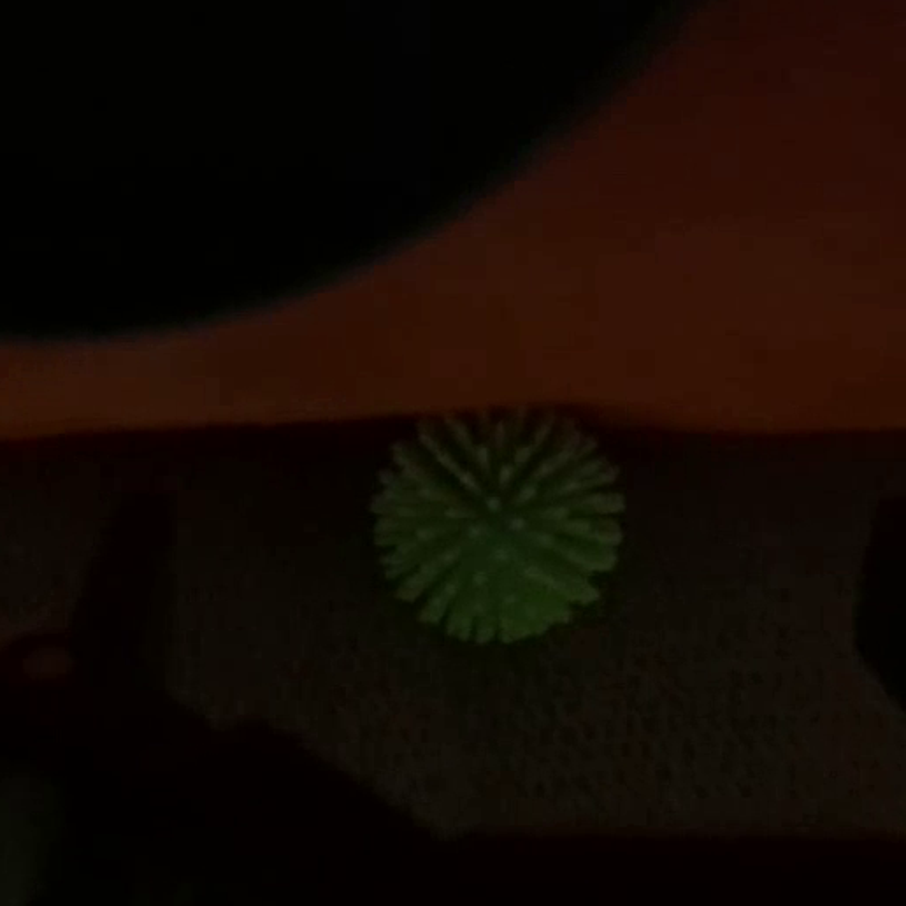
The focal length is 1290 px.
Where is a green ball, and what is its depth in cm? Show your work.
Position in the image: (496, 525)
Endpoints: (373, 538), (620, 519)
Size in the image = √((620 − 373)² + (538 − 519)²) = 248 px
Actual size ≈ 3.8 cm
Depth = focal length × actual size / size in the image = 1290 × 3.8 / 248 = 19.8 cm
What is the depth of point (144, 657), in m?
0.128
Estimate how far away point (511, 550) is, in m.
0.190
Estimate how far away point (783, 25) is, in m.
0.113
